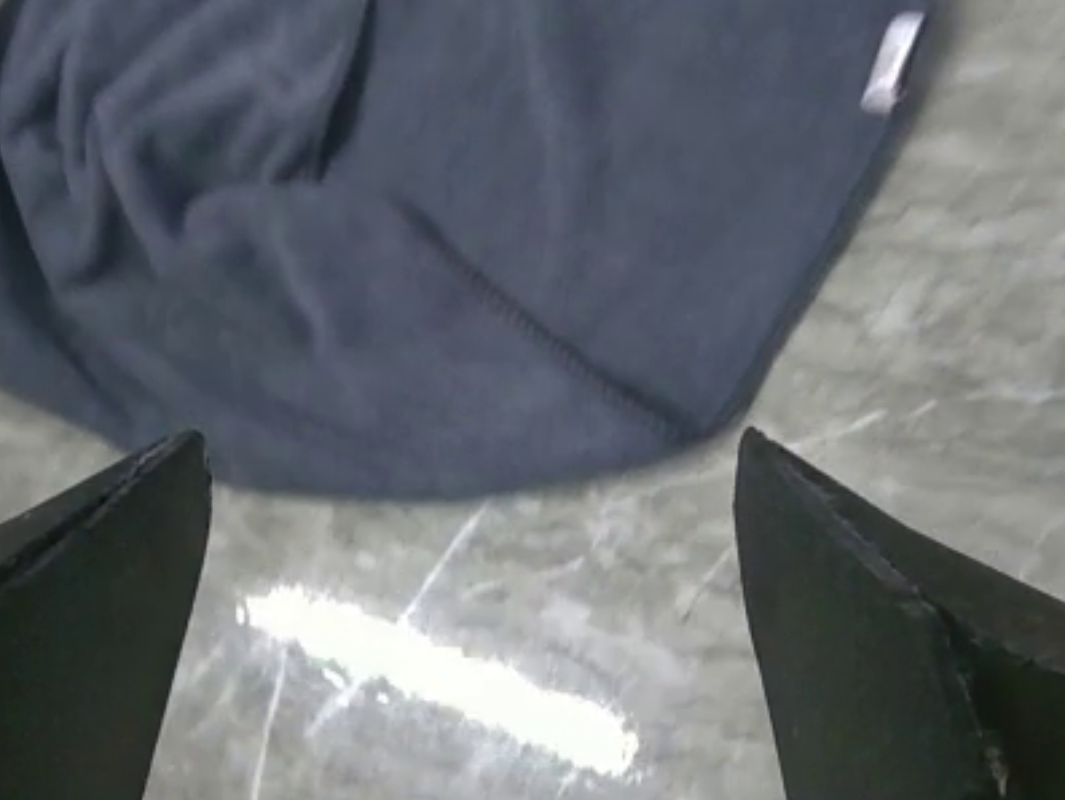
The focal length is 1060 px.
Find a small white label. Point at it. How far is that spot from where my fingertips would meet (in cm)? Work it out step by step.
Where the fingertips would meet: at (466, 461), depth ≈ 14.9 cm
Small white label: at (886, 87), depth ≈ 33.7 cm
Forward = object depth - fingertip depth = 33.7 - 14.9 = 18.8 cm
Right of the fingertips ≈ 12.8 cm
Down from the fingertips ≈ -9.6 cm
Distance = √(forward² + right² + down²) = √(18.8² + 12.8² + (-9.6)²) = 24.7 cm
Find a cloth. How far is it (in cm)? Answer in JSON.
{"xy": [390, 159], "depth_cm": 40.5}
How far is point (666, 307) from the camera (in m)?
0.353
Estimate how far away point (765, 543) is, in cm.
13.0
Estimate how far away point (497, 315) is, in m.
0.376
